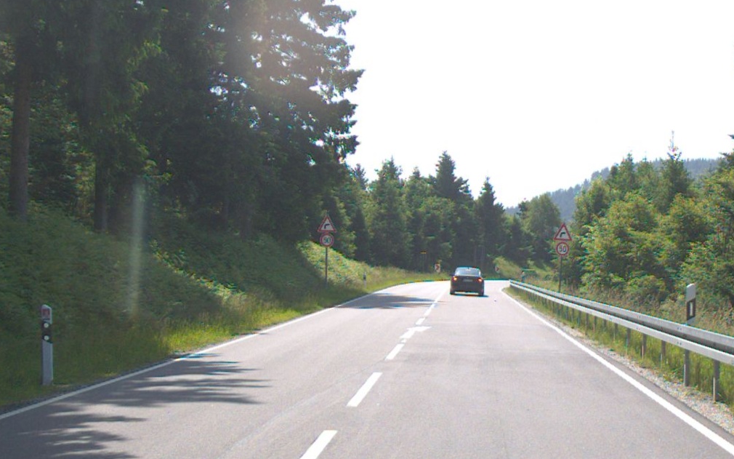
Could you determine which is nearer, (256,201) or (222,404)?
(222,404)

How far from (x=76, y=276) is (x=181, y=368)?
9170mm

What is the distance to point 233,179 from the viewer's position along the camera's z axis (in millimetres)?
51645

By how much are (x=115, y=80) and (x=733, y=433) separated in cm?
2004

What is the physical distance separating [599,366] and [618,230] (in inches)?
1638

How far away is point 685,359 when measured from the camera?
17.1 meters

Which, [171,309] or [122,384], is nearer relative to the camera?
[122,384]

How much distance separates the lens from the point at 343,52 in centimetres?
6693

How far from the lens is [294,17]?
229 ft

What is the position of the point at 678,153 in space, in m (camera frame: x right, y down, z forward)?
(17.80, -4.20, 66.01)

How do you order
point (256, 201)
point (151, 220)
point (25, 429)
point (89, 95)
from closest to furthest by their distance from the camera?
point (25, 429), point (89, 95), point (151, 220), point (256, 201)

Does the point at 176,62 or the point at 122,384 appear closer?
the point at 122,384

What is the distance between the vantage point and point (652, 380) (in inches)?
634

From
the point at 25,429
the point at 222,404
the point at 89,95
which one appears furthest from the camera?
the point at 89,95

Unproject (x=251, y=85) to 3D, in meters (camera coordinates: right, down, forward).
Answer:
(-5.22, -6.20, 54.34)

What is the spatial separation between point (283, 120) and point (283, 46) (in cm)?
422

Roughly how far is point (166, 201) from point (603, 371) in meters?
31.5

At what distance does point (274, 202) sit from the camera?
6337 centimetres

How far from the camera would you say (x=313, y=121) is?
2661 inches

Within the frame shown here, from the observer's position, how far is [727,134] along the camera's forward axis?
35147mm

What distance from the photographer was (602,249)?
5854 centimetres

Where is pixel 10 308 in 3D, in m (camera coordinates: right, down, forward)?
(-5.88, 1.26, 20.18)

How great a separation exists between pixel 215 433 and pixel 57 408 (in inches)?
127
